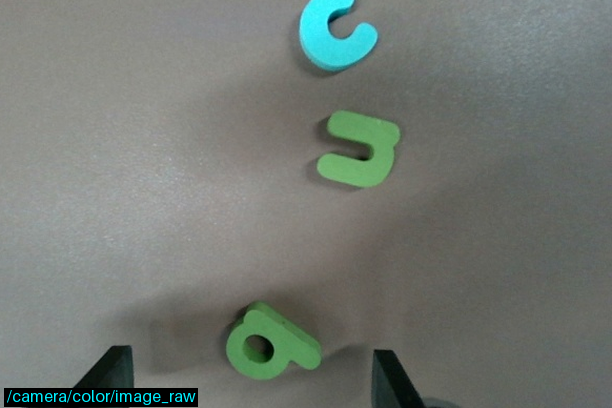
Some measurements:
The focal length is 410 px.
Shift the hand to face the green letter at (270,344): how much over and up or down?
right: 7 millimetres, up: 14 millimetres
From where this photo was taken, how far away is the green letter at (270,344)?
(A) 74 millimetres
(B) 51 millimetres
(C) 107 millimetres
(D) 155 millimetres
D
